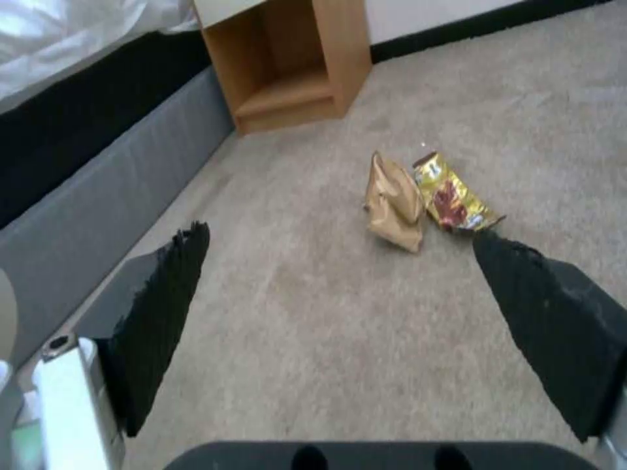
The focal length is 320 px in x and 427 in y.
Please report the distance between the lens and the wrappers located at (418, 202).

around 49cm

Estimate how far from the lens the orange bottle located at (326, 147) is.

not in this picture

